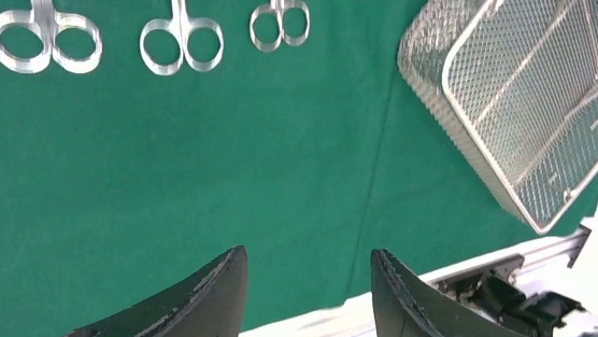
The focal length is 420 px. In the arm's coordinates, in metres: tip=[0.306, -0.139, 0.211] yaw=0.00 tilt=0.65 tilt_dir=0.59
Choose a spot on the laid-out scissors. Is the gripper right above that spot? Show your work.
Laid-out scissors: pixel (41, 19)
Spot straight below the gripper: (170, 107)
Gap right in the image: about -0.061 m
Gap up in the image: about 0.061 m
Image right, in the arm's axes = (cos(yaw), sin(yaw)) = (cos(0.00), sin(0.00)) = (1.000, 0.000)
Image up, in the arm's axes = (-sin(yaw), cos(yaw)) = (0.000, 1.000)
Move = gap right * image right + gap up * image up = -0.061 * (1.000, 0.000) + 0.061 * (0.000, 1.000) = (-0.061, 0.061) m
Goal = tip + move = (0.306, -0.139) + (-0.061, 0.061) = (0.245, -0.078) m
Length of the move = sqrt((-0.061)^2 + 0.061^2) = 0.086 m
Lined up (within 0.02 m)? 0.086 >= 0.02, so no
